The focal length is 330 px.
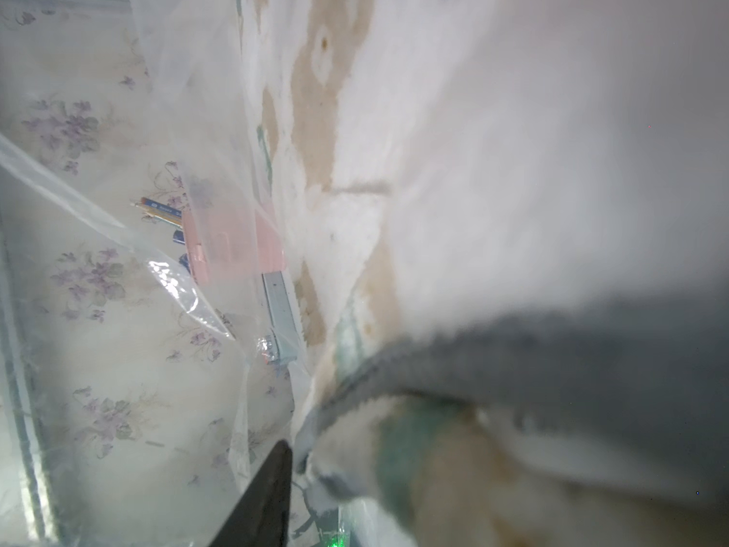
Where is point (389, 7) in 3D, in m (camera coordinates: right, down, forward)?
(0.005, -0.049, 0.064)

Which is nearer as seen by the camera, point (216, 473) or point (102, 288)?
point (102, 288)

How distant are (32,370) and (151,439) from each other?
202 mm

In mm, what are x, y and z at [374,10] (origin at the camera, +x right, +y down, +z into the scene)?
(2, -53, 70)

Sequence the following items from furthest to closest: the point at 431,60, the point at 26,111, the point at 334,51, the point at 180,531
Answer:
the point at 180,531, the point at 26,111, the point at 334,51, the point at 431,60

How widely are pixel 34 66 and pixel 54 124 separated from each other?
8.6 cm

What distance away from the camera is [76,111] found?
505mm

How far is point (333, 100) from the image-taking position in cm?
9.8

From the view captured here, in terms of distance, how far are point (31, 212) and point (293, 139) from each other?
0.594m

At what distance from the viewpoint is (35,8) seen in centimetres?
48.4

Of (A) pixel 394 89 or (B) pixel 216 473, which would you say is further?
(B) pixel 216 473

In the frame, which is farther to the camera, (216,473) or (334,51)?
(216,473)

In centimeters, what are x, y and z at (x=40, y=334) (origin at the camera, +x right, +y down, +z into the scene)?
(-50.4, 8.8, 47.5)

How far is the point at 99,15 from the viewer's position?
52.2cm

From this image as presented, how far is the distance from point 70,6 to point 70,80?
11.5 cm

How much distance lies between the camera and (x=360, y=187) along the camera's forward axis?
0.089 meters

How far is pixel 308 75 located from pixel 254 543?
0.124 metres

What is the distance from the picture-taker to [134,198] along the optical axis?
53.6 centimetres

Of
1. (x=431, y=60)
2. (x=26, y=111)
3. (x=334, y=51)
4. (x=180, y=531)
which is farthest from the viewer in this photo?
(x=180, y=531)

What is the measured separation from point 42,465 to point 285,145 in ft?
2.080

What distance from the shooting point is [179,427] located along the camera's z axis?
1.809 ft

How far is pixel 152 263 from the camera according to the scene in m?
0.544

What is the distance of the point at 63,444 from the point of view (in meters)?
0.482
